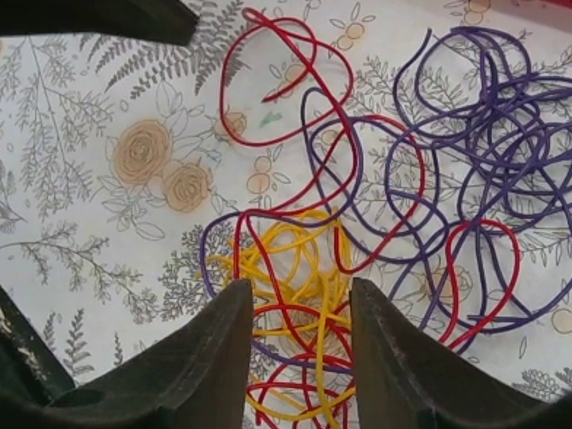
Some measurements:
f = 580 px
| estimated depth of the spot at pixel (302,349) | 0.252 meters |
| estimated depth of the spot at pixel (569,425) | 0.033 meters |
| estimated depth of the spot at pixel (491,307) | 0.224 meters |
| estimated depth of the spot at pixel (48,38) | 0.388 meters |
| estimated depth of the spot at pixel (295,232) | 0.268 meters |
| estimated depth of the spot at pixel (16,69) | 0.392 meters |
